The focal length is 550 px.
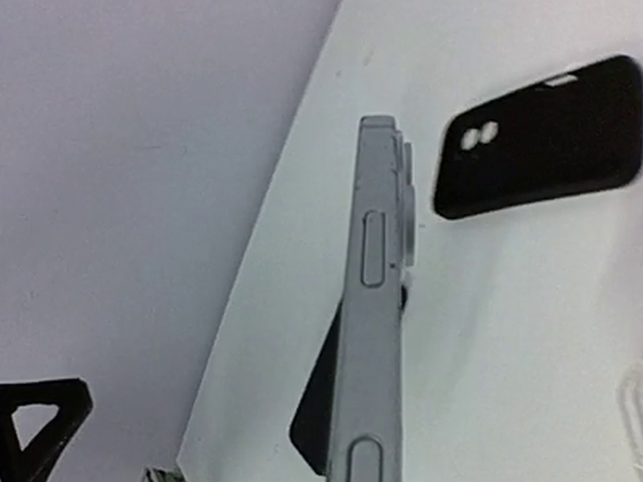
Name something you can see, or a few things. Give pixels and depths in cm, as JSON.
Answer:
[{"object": "phone", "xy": [376, 302], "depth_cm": 9.3}]

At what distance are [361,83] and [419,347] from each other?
0.318 meters

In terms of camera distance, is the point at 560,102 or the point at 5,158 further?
the point at 5,158

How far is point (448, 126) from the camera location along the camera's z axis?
0.373 m

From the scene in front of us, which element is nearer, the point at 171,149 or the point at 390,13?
the point at 390,13

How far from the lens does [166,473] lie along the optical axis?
65.4cm

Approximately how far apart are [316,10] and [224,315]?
433mm

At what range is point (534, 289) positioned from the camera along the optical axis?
27.1cm

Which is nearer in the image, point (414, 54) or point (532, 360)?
point (532, 360)

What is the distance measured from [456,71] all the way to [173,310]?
0.438 meters

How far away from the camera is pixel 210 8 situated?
66.7cm

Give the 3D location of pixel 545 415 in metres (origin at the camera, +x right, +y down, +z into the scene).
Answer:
(0.105, 0.080, 0.236)

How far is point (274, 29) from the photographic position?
707 millimetres

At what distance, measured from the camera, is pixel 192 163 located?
66.7 cm

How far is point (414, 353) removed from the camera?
13.27 inches

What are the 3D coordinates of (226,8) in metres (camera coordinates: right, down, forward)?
(-0.124, -0.304, 0.676)

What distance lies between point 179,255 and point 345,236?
274 millimetres

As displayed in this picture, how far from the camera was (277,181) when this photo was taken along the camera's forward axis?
26.46 inches
